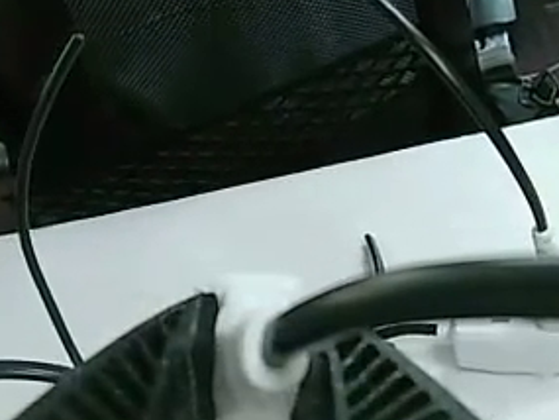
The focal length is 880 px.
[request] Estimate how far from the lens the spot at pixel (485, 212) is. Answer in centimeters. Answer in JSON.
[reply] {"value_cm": 40.0}
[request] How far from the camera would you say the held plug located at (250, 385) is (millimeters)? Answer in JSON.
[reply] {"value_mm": 123}
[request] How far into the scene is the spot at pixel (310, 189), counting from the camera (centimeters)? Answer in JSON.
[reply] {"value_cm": 45.6}
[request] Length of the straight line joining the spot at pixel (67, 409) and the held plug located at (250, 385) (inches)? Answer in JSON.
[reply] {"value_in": 1.1}
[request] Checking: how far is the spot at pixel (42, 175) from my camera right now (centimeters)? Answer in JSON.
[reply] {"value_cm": 82.5}
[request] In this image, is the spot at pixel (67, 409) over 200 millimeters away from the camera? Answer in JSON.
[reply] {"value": false}
